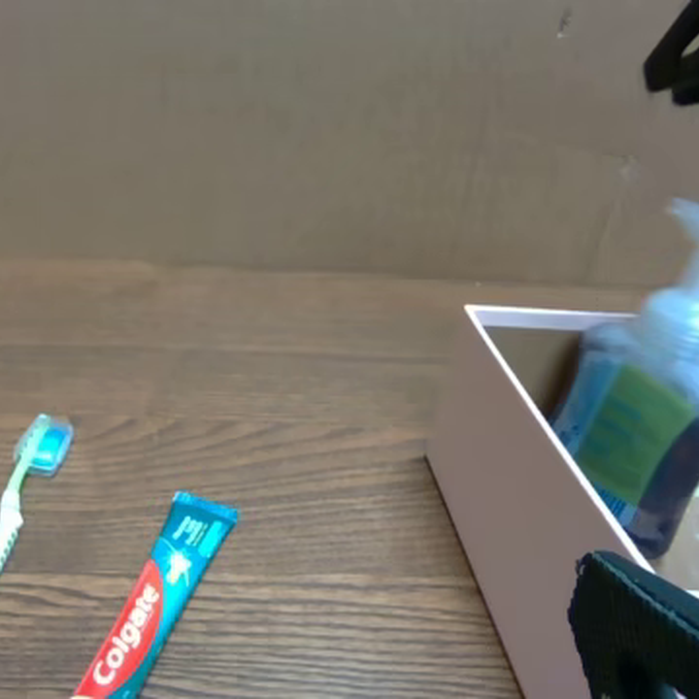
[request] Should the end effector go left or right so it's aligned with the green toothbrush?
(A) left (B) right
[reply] A
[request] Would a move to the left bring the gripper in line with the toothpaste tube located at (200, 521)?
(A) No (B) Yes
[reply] B
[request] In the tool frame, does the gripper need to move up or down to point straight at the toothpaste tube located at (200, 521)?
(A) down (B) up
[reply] A
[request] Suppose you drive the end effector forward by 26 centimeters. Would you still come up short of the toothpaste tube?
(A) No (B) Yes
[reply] A
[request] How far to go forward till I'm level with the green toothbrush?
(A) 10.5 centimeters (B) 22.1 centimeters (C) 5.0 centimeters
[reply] B
